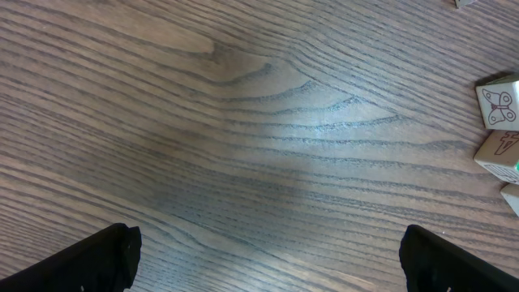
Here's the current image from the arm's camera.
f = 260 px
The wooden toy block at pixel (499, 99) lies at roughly six inches from the camera.
